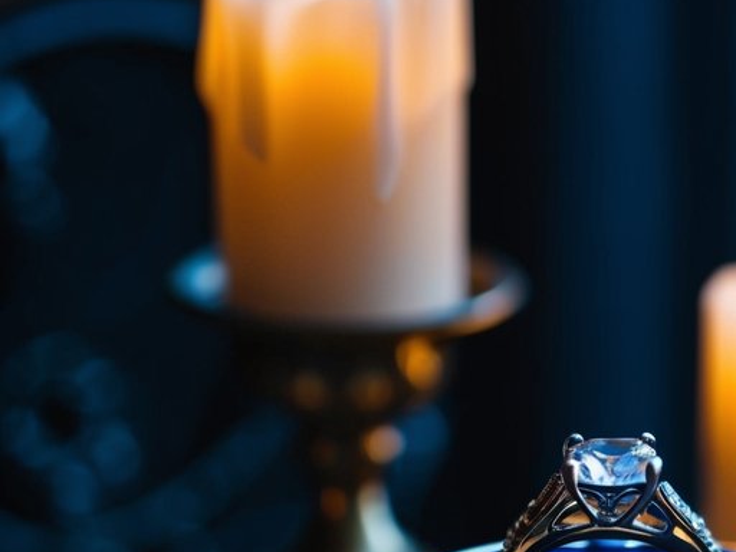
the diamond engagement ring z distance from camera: 13.7 inches.
